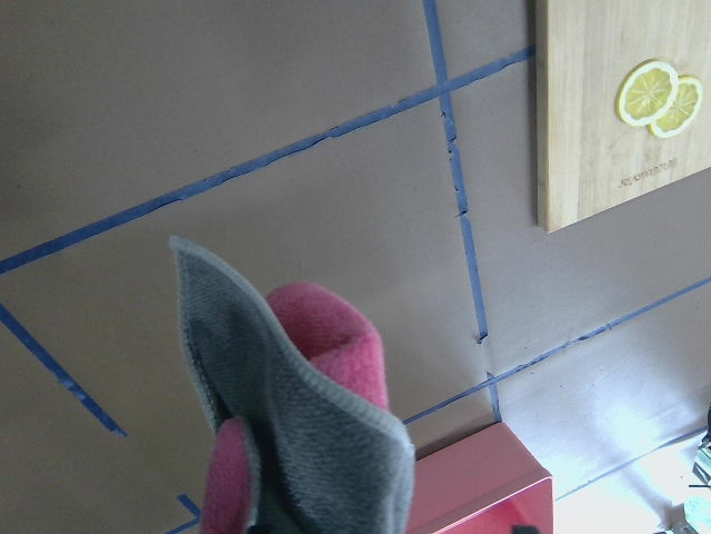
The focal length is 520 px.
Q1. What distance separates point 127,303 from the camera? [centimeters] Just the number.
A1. 43.9

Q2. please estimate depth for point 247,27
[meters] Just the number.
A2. 0.354

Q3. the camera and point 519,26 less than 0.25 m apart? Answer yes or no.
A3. No.

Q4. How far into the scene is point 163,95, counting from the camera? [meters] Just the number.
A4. 0.361

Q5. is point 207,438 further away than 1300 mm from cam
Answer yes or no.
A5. No.

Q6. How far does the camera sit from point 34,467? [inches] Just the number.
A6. 19.8

